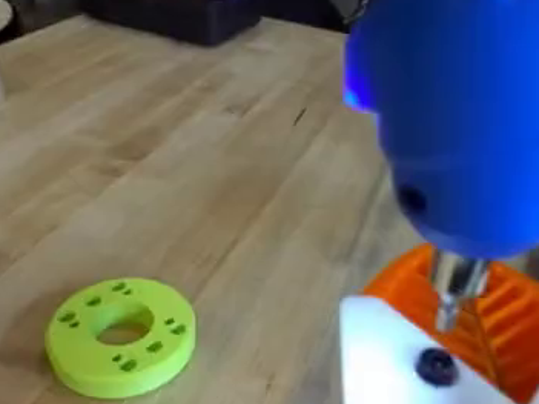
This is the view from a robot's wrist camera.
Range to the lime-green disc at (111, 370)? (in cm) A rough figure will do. 32 centimeters
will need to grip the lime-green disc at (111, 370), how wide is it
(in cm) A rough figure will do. 9 centimeters
